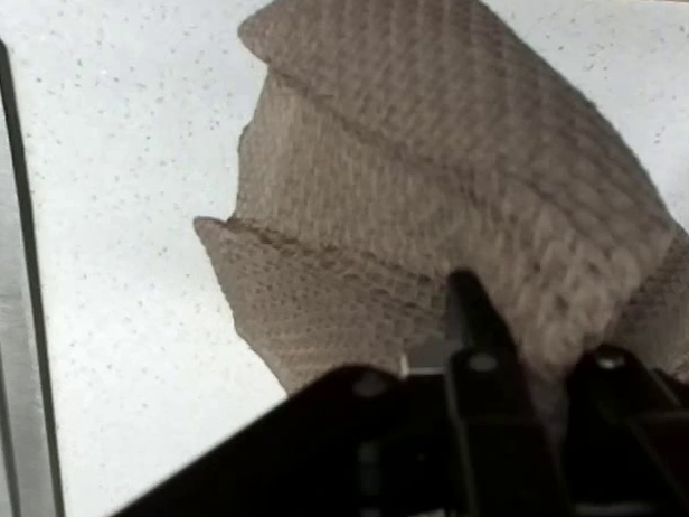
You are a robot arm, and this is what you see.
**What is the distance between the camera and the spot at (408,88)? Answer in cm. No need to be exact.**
18

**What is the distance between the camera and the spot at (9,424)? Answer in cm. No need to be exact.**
53

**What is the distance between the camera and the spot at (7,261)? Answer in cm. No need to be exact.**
47

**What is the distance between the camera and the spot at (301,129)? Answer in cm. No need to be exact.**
20

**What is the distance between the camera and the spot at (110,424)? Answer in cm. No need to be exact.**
55

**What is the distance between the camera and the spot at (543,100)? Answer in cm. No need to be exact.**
17

